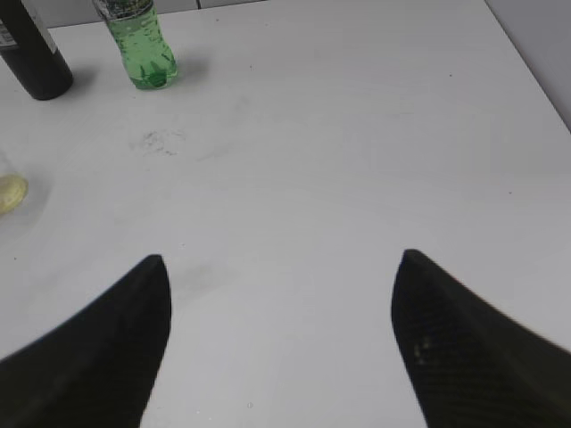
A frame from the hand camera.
Tell me the distance from the viewpoint to point [35, 20]. [millimeters] Leave out the unit. 494
Tell me the distance from the viewpoint to point [297, 119]. [millimeters] Leave out the unit. 485
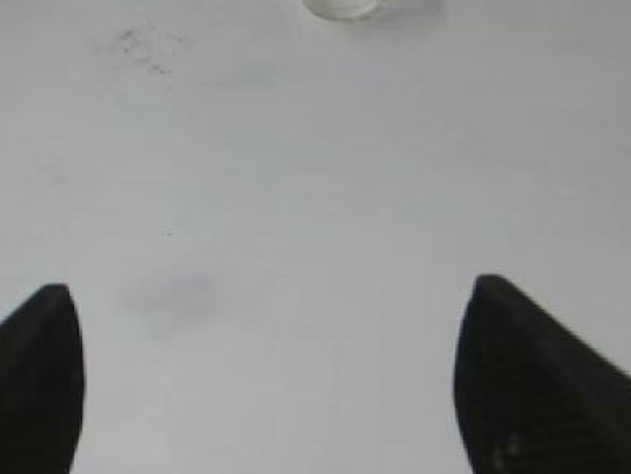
Tell me the distance from the viewpoint to point [255, 274]. [millimeters] Leave out the unit. 386
Tell me the distance from the viewpoint to point [334, 112]. [millimeters] Leave out the unit. 442
